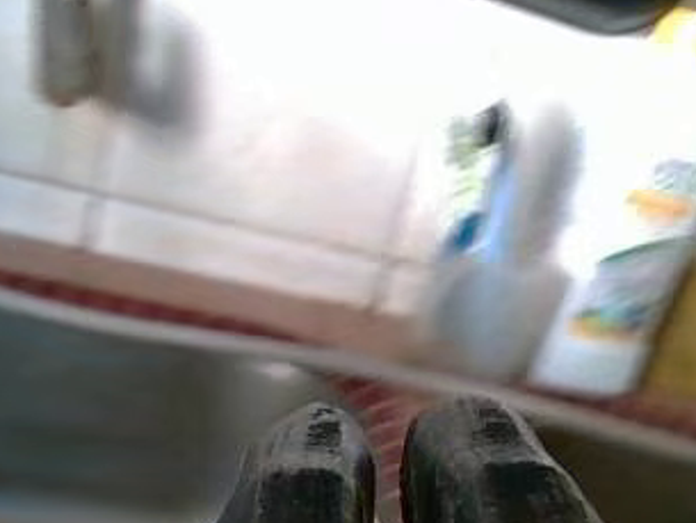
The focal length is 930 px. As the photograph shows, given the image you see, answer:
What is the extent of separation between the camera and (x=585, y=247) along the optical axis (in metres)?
0.564

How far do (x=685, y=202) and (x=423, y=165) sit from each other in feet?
0.532

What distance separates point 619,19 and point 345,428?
536 millimetres

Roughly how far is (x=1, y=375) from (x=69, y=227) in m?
0.115

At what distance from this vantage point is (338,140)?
59.7 centimetres

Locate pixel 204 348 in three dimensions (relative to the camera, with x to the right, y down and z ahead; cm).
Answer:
(-8.1, 5.0, 51.6)

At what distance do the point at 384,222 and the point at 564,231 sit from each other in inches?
4.63

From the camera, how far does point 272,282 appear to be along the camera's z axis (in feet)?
2.021

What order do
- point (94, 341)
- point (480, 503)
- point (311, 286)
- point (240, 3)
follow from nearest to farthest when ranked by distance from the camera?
point (480, 503) < point (94, 341) < point (240, 3) < point (311, 286)

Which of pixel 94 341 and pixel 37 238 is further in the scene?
pixel 37 238

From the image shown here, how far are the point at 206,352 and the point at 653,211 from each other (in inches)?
10.87

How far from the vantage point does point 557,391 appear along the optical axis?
57.7cm

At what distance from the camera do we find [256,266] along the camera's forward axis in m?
0.612

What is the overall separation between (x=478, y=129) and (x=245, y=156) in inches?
6.59

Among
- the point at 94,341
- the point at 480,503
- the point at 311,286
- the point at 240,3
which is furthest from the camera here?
the point at 311,286

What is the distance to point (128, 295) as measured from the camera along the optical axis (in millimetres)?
539

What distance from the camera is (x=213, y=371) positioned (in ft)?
1.714

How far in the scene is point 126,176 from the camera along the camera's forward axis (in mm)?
582

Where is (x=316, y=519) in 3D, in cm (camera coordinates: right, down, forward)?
(-0.2, 2.0, 7.0)

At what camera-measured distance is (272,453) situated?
0.082 metres

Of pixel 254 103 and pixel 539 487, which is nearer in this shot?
pixel 539 487

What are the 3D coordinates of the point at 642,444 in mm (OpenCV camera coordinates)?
(182, 114, 564)

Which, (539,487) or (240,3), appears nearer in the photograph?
(539,487)
